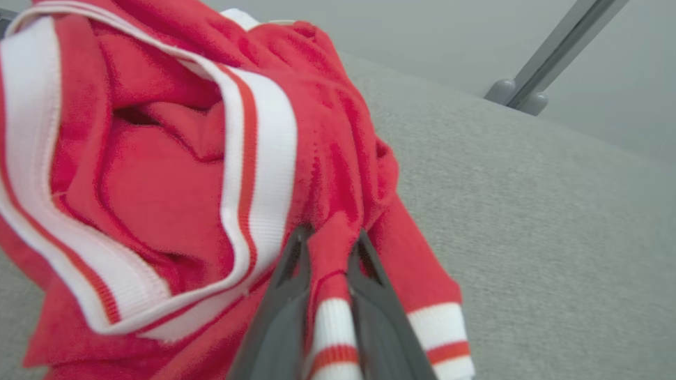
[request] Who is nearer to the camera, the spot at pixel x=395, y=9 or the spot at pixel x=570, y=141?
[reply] That would be the spot at pixel x=570, y=141.
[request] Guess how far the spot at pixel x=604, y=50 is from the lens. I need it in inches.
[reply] Close to 21.8 inches.
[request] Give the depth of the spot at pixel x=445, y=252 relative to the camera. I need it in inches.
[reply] Maybe 7.4 inches.
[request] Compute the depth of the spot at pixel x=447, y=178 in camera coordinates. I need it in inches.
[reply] Close to 9.1 inches.
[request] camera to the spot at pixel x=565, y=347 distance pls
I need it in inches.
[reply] 6.8 inches from the camera.
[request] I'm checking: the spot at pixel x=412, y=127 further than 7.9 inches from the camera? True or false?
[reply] true
